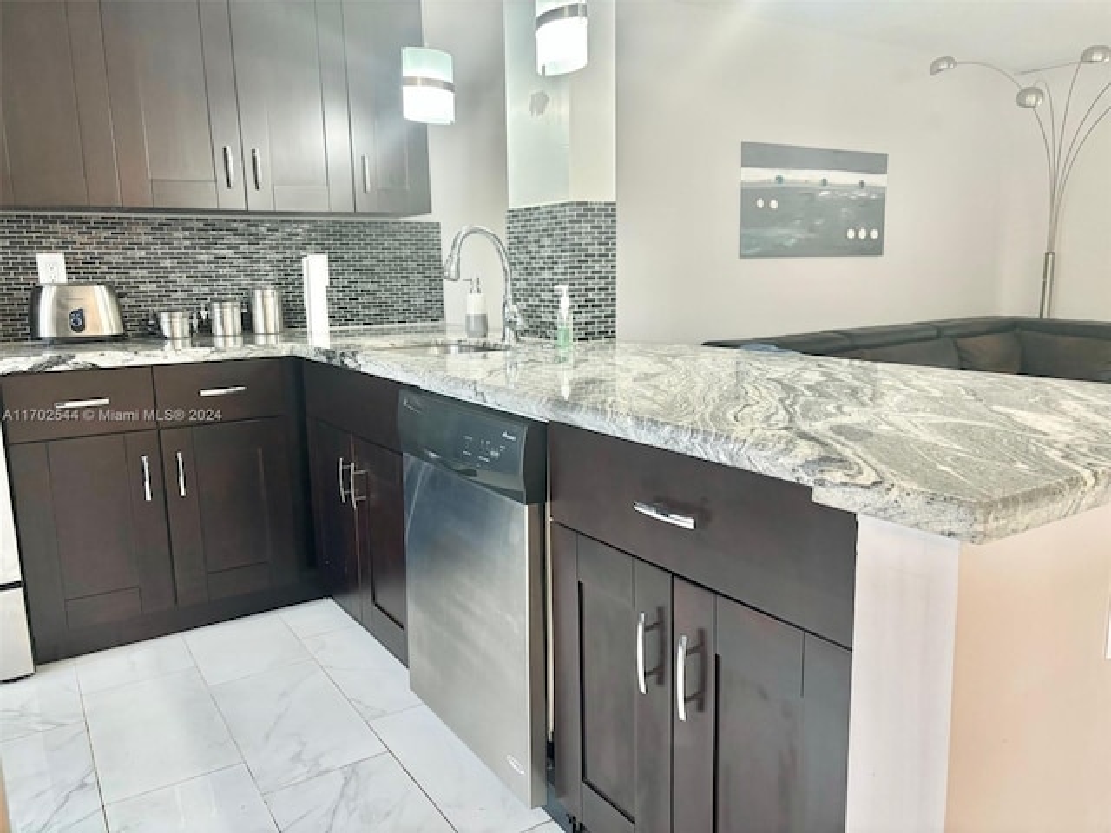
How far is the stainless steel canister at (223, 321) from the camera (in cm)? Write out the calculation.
Opposite edges: (225, 300), (225, 337)
Physical size: about 13.2 cm
Apparent size = 337 - 300 = 37 px
Focal length: about 830 px
Depth = focal length * physical size / apparent size = 830 * 13.2 / 37 = 296.1 cm
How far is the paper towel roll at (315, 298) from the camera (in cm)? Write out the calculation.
Opposite edges: (314, 253), (318, 341)
Physical size: about 32.4 cm
Apparent size = sqrt((318 - 314)^2 + (341 - 253)^2) = 88 px
Depth = focal length * physical size / apparent size = 830 * 32.4 / 88 = 305.6 cm
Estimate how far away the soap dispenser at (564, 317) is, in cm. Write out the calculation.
Opposite edges: (565, 284), (564, 350)
Physical size: about 19.1 cm
Apparent size = sqrt((565 - 564)^2 + (350 - 284)^2) = 66 px
Depth = focal length * physical size / apparent size = 830 * 19.1 / 66 = 240.2 cm
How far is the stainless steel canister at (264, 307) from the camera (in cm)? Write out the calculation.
Opposite edges: (264, 285), (267, 335)
Physical size: about 18.2 cm
Apparent size = sqrt((267 - 264)^2 + (335 - 285)^2) = 50 px
Depth = focal length * physical size / apparent size = 830 * 18.2 / 50 = 302.1 cm
